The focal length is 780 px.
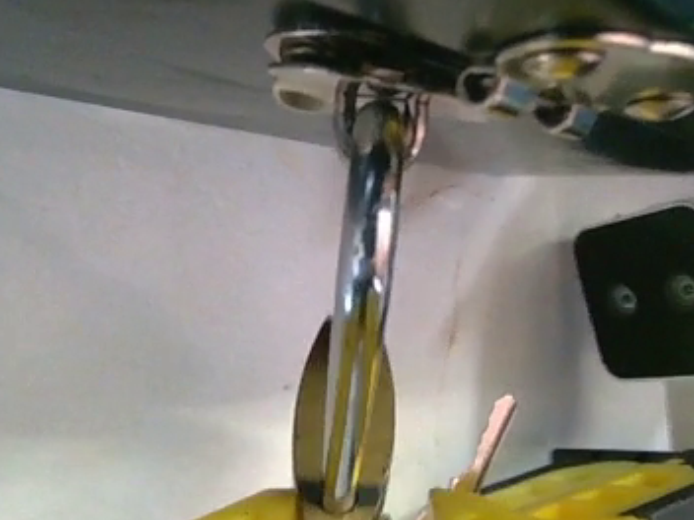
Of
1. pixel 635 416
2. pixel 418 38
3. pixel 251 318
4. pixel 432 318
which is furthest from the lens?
pixel 635 416

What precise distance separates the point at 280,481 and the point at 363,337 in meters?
0.078

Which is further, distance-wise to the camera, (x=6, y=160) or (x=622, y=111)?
(x=6, y=160)

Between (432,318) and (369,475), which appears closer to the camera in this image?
(369,475)

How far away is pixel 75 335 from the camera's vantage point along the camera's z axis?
0.359ft

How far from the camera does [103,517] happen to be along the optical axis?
115 mm

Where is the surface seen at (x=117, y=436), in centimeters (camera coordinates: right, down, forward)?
(-3.4, 2.6, 11.6)

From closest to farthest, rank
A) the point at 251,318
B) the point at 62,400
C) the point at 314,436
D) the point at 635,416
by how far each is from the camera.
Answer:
the point at 314,436
the point at 62,400
the point at 251,318
the point at 635,416

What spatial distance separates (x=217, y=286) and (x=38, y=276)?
0.031 m

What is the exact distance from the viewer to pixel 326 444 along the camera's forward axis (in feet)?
0.269

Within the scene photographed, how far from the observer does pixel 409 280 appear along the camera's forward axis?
16.5 cm

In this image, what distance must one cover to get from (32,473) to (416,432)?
0.288ft

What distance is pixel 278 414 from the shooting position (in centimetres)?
14.0

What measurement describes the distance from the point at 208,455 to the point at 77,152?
0.054m

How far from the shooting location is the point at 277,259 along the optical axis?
136 mm

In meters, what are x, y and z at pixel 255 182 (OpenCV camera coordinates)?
(-0.016, -0.013, 0.131)

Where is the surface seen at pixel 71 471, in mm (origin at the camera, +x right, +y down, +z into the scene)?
(-39, 30, 111)

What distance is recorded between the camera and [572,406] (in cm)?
22.8

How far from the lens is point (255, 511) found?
85 millimetres

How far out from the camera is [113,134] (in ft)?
0.363

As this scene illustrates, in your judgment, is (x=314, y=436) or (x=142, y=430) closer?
(x=314, y=436)

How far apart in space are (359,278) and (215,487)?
75 millimetres

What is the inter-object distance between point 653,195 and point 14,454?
0.222 m
